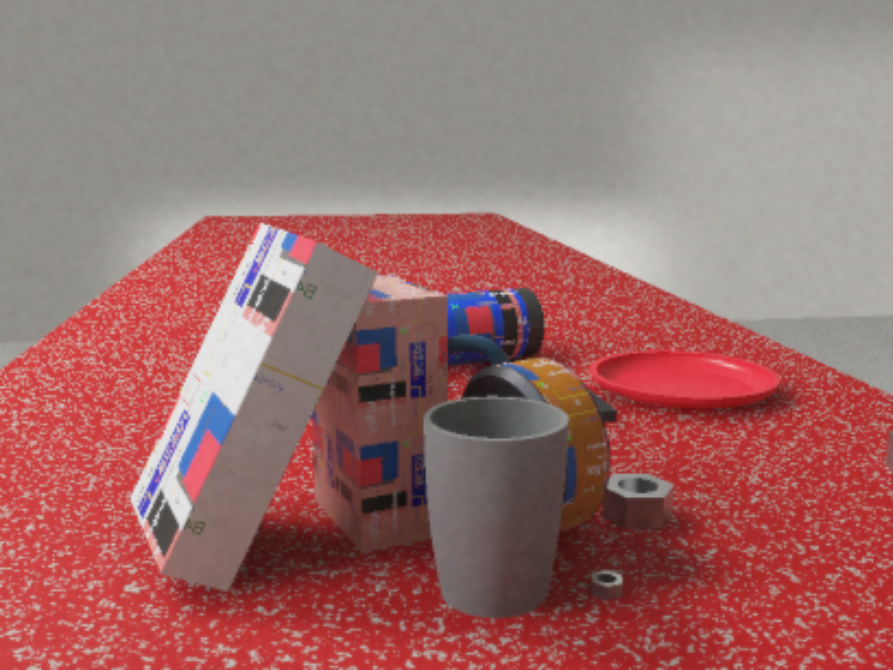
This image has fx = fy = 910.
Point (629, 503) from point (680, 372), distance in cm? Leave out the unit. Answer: 30.6
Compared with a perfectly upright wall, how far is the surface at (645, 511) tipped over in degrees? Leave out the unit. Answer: 0
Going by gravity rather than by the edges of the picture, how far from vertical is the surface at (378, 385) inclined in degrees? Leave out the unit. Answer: 0
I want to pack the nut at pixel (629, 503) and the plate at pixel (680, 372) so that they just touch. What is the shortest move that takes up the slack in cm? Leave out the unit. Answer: 15.7
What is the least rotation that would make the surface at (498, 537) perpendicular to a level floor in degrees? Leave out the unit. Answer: 5
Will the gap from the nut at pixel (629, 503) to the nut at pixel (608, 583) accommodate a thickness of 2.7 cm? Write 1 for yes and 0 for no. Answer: 1
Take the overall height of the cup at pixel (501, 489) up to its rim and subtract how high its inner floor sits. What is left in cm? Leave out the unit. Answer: 7.3
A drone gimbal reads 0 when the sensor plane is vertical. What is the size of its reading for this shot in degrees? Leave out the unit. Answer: 13
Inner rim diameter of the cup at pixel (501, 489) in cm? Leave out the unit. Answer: 5.4
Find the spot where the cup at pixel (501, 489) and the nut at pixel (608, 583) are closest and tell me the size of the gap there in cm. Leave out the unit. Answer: 1.8
